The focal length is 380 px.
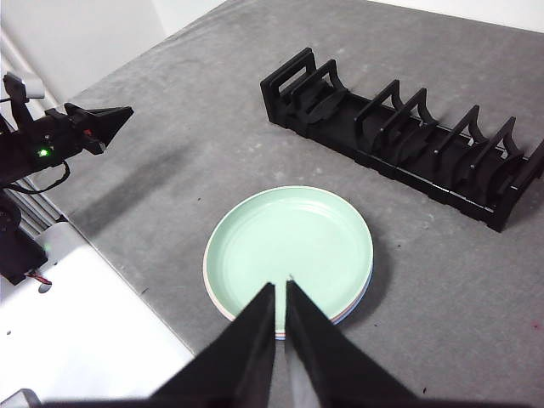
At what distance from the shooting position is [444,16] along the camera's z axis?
78.1 cm

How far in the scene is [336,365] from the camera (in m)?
0.07

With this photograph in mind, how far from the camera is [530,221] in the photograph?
0.46m

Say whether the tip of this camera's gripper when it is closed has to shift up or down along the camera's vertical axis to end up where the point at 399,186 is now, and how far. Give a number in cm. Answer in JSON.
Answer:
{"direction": "up", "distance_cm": 5.2}

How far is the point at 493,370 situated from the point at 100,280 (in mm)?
478

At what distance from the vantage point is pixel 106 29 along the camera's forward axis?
58.63 inches

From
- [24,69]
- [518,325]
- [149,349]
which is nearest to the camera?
[518,325]

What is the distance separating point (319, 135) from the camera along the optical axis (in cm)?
60.7

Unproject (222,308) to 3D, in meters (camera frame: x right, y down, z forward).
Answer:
(-0.064, 0.120, 0.432)

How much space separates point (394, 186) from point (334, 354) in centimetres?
48.1

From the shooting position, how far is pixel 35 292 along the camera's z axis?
1.729 feet

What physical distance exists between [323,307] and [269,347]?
0.34 metres

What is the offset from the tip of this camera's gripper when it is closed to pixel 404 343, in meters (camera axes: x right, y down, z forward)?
(0.130, 0.117, 0.278)

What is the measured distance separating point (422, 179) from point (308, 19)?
1.797ft

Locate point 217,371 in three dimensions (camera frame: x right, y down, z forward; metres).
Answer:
(-0.012, 0.032, 0.074)

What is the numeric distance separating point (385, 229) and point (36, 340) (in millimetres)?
463

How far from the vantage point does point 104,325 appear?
480 millimetres

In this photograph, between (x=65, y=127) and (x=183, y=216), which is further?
(x=183, y=216)

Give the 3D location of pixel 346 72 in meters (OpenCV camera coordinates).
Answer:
(0.127, -0.245, 0.722)

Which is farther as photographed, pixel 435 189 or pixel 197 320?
pixel 435 189

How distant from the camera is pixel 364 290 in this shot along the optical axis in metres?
0.41

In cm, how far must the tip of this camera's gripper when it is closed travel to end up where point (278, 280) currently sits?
34.4

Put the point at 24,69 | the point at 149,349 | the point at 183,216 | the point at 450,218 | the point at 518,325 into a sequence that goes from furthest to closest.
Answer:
the point at 24,69
the point at 183,216
the point at 450,218
the point at 149,349
the point at 518,325

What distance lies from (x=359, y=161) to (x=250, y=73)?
34.6 centimetres

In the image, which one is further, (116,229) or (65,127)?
(116,229)

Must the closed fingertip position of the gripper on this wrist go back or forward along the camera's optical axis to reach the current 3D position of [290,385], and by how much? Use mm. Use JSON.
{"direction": "forward", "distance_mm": 272}

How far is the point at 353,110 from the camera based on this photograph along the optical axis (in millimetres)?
635
